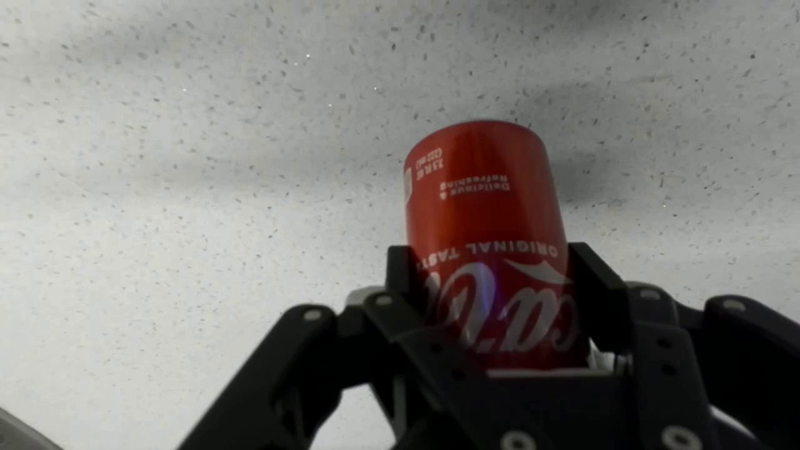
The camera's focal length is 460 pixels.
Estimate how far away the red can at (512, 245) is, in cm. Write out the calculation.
Actual size ≈ 5.0 cm
Opposite edges: (417, 262), (565, 236)
Size in the image = √((565 − 417)² + (262 − 236)²) = 150 px
Distance from the camera = focal length × actual size / size in the image = 460 × 5.0 / 150 = 15.3 cm
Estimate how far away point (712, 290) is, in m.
0.286
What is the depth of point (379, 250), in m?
0.274
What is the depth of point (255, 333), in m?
0.340
